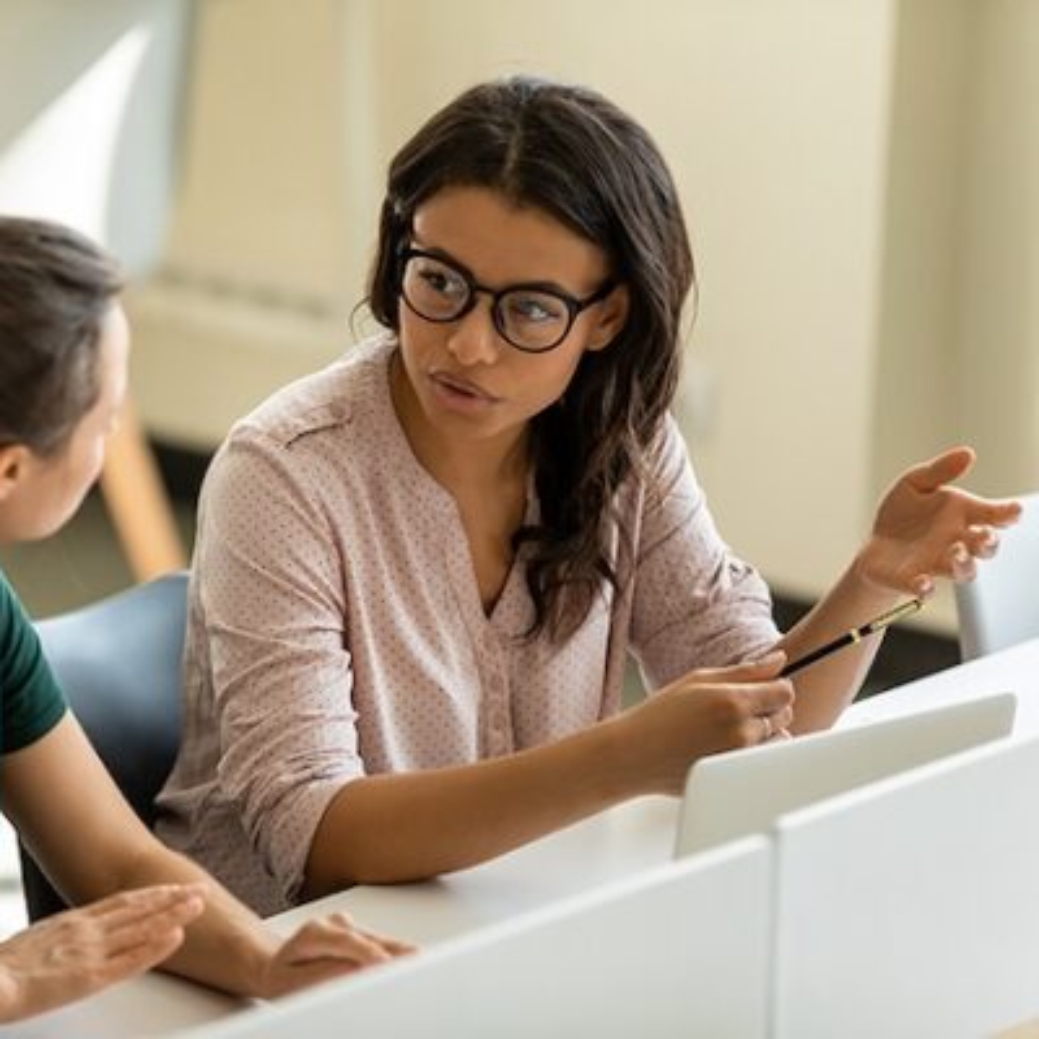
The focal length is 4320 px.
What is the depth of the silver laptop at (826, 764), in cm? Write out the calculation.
Opposite edges: (679, 814), (1015, 708)
Real size ~ 20.7 cm
Apparent size = sqrt((1015 - 679)**2 + (814 - 708)**2) = 352 px
Distance = focal length * real size / apparent size = 4320 * 20.7 / 352 = 254.0 cm
